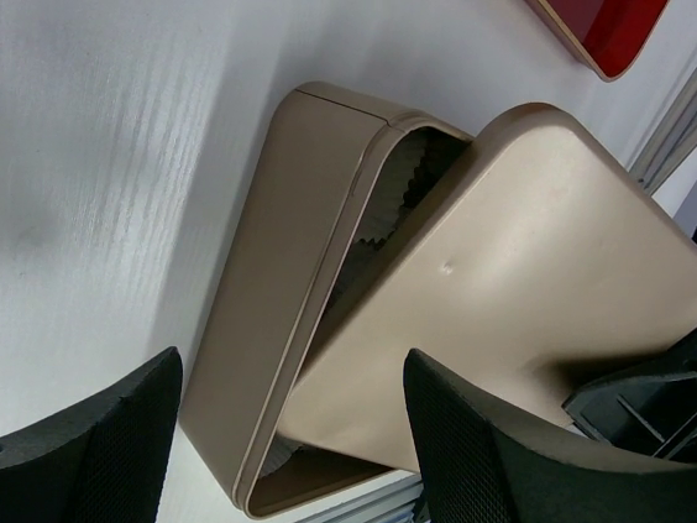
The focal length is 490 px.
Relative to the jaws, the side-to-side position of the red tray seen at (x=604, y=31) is 0.19m right.
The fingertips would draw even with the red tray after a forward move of 0.23m.
